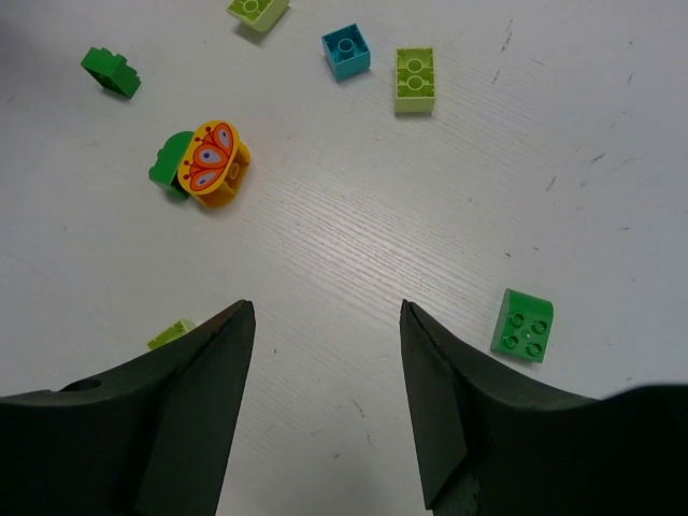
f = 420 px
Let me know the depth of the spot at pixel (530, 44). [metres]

~0.360 m

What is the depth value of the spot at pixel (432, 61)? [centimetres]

~33.8 cm

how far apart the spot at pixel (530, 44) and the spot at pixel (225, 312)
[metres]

~0.365 m

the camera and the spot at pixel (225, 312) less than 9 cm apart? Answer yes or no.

No

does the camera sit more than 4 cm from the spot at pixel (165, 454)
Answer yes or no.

Yes

